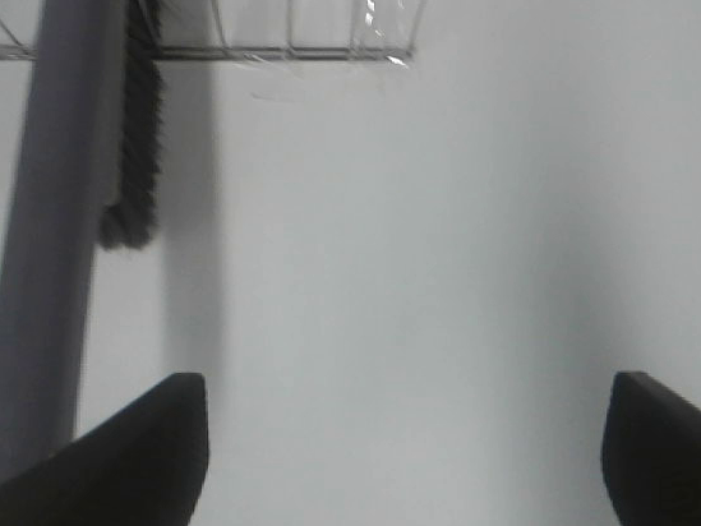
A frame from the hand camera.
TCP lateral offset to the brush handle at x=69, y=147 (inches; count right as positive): -5
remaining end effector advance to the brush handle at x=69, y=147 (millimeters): 140
